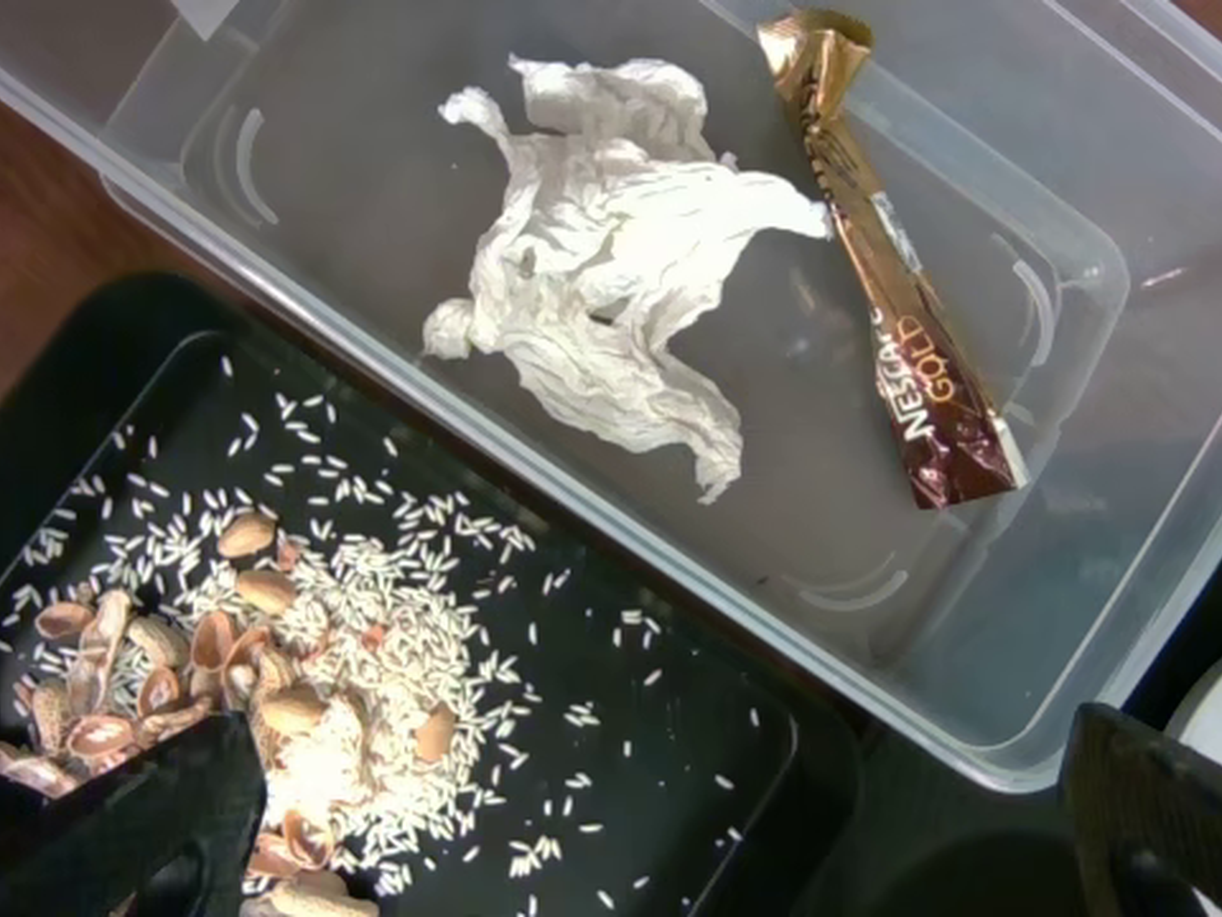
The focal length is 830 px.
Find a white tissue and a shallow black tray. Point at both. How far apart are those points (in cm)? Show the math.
White tissue: at (612, 243), depth ≈ 24.6 cm
Shallow black tray: at (126, 385), depth ≈ 26.7 cm
Offset across the image ≈ 16.5 cm
Depth offset = 26.7 - 24.6 = 2.1 cm
Distance = √(offset across the image² + depth offset²) = √(16.5² + 2.1²) = 16.6 cm
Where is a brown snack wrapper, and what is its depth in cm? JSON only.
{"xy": [958, 449], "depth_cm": 27.1}
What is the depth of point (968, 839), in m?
0.29
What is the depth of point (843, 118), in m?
0.28
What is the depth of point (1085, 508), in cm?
25.3
